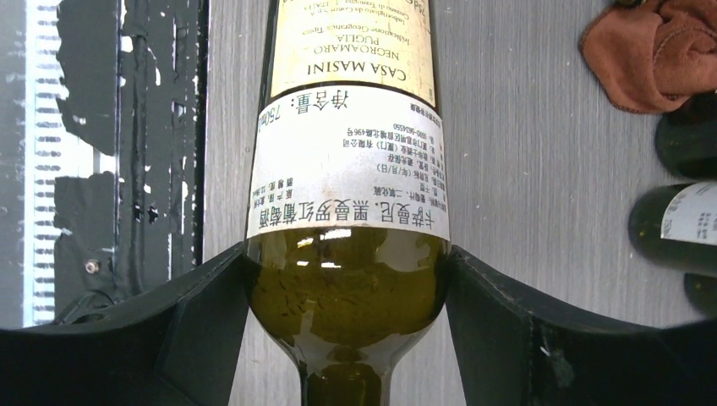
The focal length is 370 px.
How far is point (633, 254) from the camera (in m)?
0.324
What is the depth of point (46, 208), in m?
0.280
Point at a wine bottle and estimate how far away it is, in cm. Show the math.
Location: (686, 137)
Opposite edges: (686, 105), (686, 177)
Size in pixels = 177 − 105 = 72 px
Actual size ≈ 6.0 cm
Distance from the camera = focal length × actual size / size in pixels = 370 × 6.0 / 72 = 30.8 cm
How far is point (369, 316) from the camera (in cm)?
10.2
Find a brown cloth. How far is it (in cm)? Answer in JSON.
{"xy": [648, 44], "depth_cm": 28.8}
